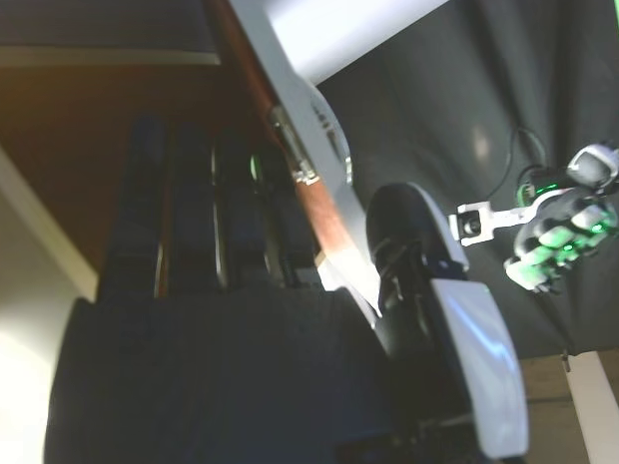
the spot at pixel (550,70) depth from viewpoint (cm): 73.7
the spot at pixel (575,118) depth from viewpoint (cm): 76.1
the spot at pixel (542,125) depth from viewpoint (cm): 78.6
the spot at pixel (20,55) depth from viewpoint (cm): 18.2
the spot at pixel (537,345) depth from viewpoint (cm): 98.0
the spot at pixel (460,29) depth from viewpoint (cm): 74.5
